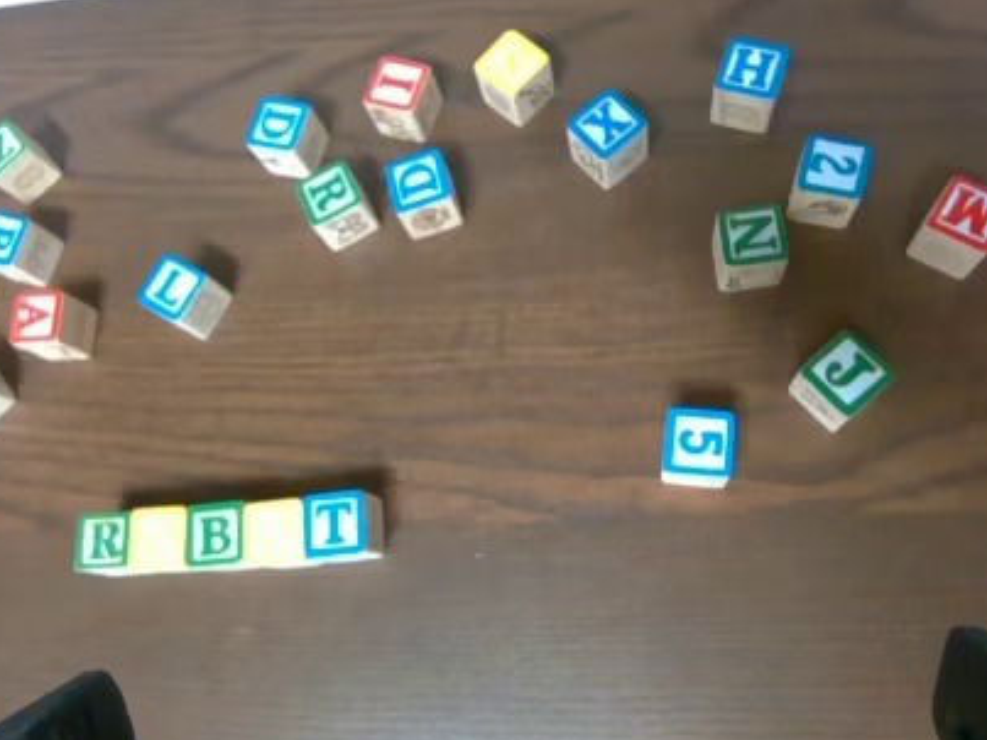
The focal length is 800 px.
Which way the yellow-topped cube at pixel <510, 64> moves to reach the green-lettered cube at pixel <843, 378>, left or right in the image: right.
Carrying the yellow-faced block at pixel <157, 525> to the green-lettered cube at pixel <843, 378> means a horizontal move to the right in the frame.
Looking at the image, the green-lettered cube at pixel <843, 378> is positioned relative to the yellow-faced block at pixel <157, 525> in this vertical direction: up.
